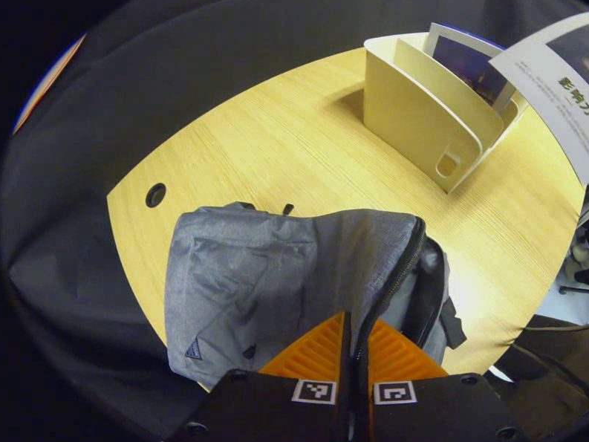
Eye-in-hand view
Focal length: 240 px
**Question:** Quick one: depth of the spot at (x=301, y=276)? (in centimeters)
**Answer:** About 28.6 cm.

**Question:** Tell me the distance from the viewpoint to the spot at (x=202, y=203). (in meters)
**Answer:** About 0.398 m.

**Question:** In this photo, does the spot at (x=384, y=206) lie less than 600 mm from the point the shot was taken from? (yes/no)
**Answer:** Yes.

